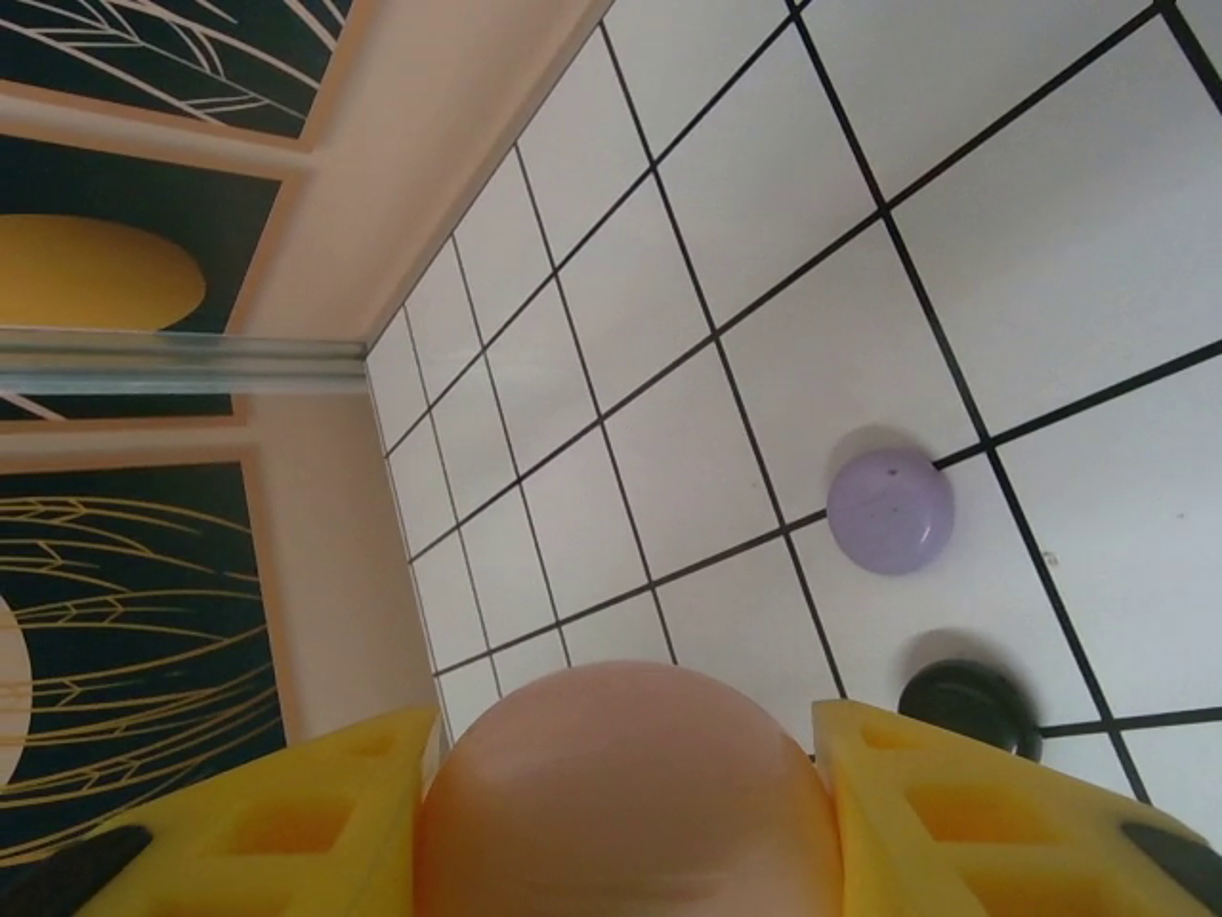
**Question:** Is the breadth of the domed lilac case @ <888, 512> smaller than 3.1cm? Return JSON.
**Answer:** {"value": false}

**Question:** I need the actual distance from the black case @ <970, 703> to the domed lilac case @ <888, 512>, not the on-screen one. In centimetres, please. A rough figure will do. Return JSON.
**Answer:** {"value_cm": 7}

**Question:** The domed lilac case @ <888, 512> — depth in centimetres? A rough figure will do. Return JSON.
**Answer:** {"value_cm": 28}

